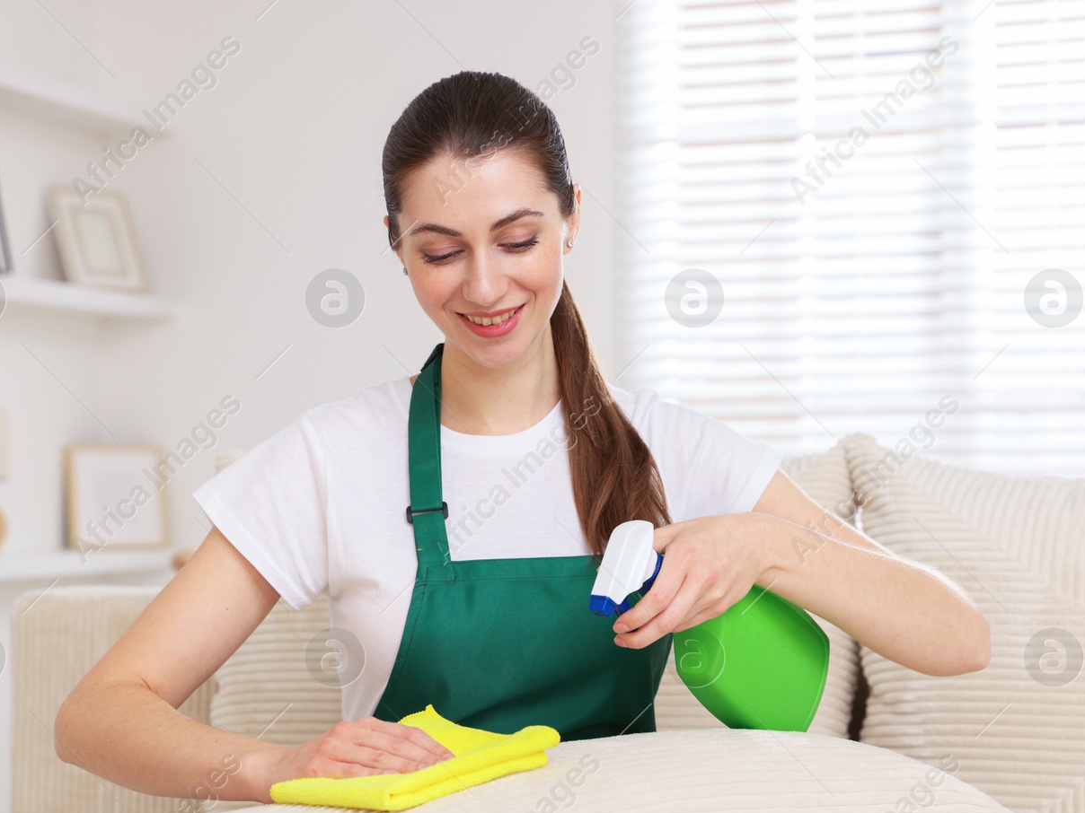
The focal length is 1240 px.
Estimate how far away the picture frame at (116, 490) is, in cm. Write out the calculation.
Edges: (64, 496), (165, 496)
Physical size ≈ 27.6 cm
Size in pixels = 165 − 64 = 101 px
Depth = focal length × physical size ÷ size in pixels = 1240 × 27.6 ÷ 101 = 338.9 cm
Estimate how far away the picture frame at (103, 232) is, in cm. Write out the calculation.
Edges: (51, 186), (147, 291)
Physical size ≈ 38.5 cm
Size in pixels = √((147 − 51)² + (291 − 186)²) = 142 px
Depth = focal length × physical size ÷ size in pixels = 1240 × 38.5 ÷ 142 = 336.2 cm
